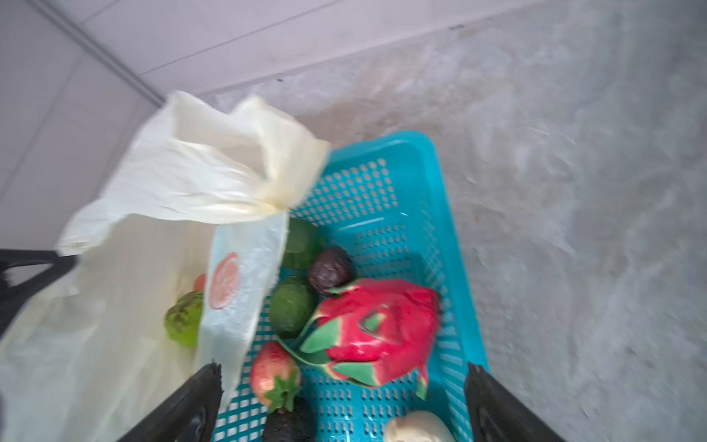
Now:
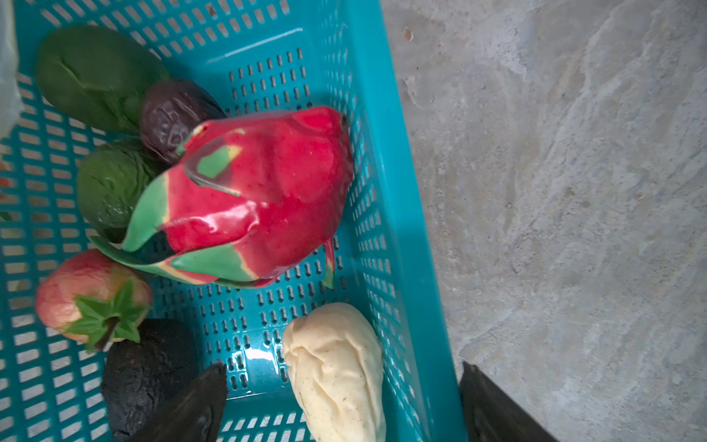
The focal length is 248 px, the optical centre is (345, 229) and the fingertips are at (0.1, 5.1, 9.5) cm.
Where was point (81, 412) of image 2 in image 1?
out of view
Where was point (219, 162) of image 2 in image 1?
[375, 323]
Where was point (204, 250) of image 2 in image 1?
[353, 363]
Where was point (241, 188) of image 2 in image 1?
[384, 336]
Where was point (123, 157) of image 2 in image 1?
[298, 288]
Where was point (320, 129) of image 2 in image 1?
[425, 302]
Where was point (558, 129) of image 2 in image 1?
[610, 297]
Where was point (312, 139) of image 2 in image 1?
[421, 308]
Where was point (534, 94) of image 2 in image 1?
[583, 267]
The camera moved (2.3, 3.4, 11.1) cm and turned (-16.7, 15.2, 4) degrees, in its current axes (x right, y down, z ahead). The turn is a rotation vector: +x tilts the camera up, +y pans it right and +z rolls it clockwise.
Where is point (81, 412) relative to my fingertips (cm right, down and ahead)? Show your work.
Same point in image 1: out of view, so can't triangulate
Depth ≈ 17.1 cm
Right of the camera ≈ -18.3 cm
Down from the camera ≈ 11.8 cm
Offset = (right, down, depth) - fingertips = (-18.3, 11.8, 17.1) - (0.1, 5.1, 9.5) = (-18.4, 6.7, 7.6) cm
Between the fingers? no
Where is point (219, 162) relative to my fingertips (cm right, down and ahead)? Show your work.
Same point in image 1: (375, 323)
Lens distortion: small
With the camera's turn undone = (375, 323) rotated by (16.7, -15.2, -4) degrees = (312, 246)
Shift in x = 312 - 219 = 93 px
Pixels from centre = 312 - 345 = -33 px
Depth = (focal length × move right - pixels from centre × move ahead) / shift = (248 × 2.3 - (-33) × 11.1) / 93 = (570.4 - (-366.3)) / 93 = 936.7 / 93 = 10.1 cm
Right of the camera ≈ -5.1 cm
Down from the camera ≈ -2.5 cm
Offset = (right, down, depth) - fingertips = (-5.1, -2.5, 10.1) - (0.1, 5.1, 9.5) = (-5.2, -7.6, 0.6) cm
Between the fingers? no
